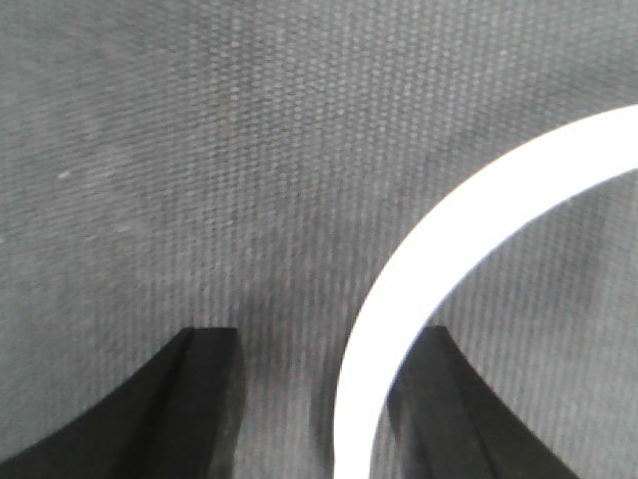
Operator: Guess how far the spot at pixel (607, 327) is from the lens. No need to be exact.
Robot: 12 centimetres
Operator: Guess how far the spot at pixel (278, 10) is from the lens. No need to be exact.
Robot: 10 centimetres
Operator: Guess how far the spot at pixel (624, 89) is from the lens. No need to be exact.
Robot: 11 centimetres
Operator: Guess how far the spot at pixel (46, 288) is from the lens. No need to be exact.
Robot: 12 centimetres
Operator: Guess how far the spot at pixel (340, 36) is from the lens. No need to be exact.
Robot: 11 centimetres
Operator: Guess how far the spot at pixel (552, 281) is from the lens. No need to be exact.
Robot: 11 centimetres
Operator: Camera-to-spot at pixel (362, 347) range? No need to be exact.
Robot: 11 centimetres
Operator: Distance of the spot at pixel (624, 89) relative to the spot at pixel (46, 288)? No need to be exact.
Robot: 14 centimetres
